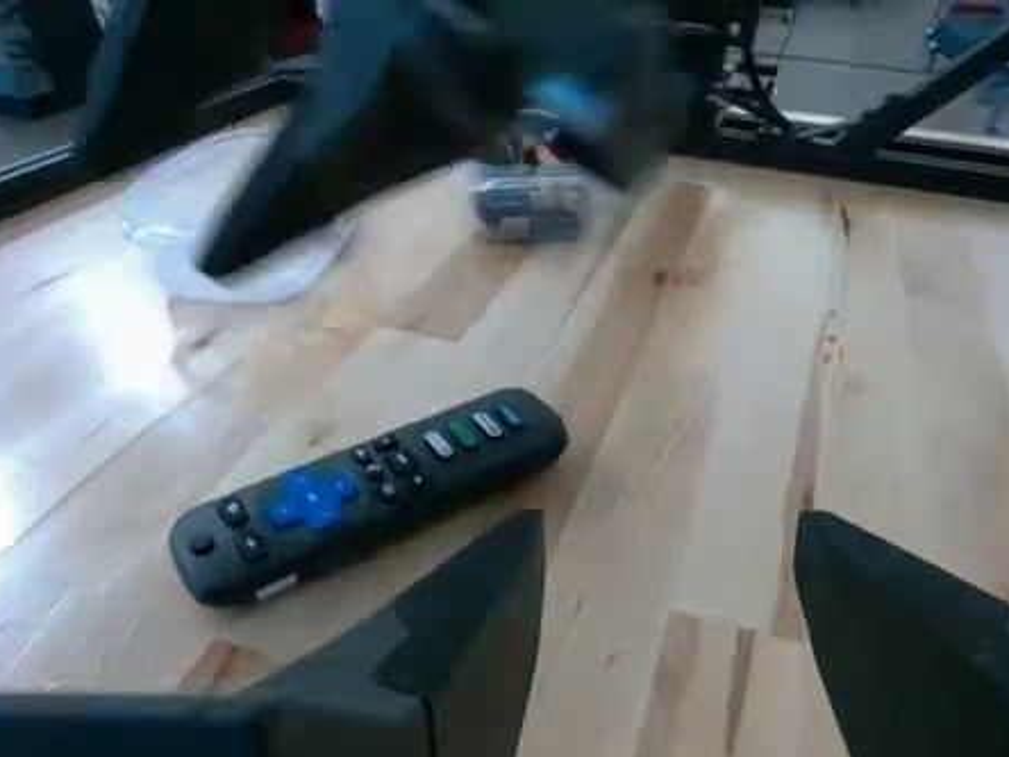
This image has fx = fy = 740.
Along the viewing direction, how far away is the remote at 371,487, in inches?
10.0
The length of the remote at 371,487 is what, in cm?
13.9
